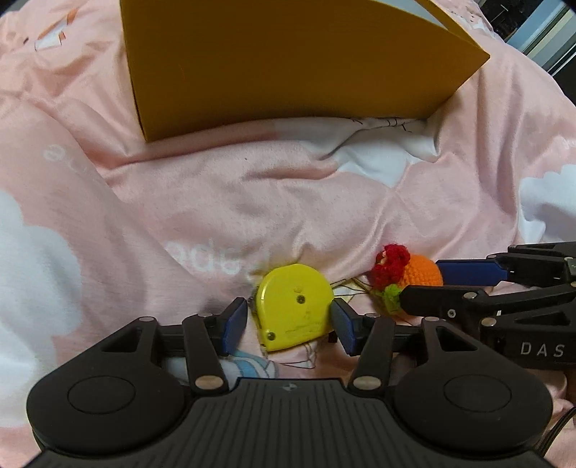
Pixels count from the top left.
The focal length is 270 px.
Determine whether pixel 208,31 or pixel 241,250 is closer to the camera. Pixel 208,31
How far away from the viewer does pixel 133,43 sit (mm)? Approx. 77mm
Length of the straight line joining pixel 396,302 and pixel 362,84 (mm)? Approx. 161mm
